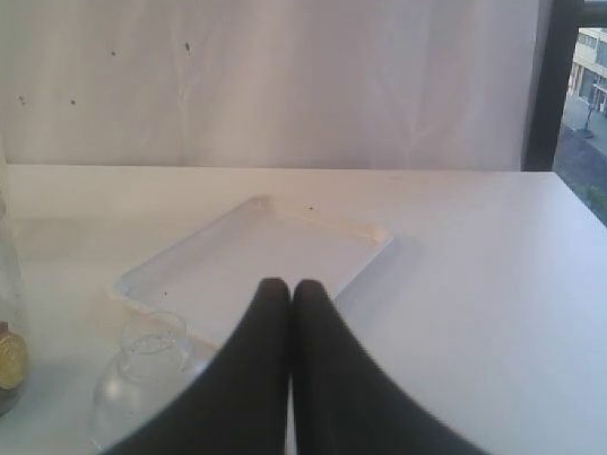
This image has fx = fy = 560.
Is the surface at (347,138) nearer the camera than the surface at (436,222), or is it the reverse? the surface at (436,222)
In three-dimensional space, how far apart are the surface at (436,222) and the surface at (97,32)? 47.5 cm
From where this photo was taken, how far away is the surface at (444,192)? 68.3 cm
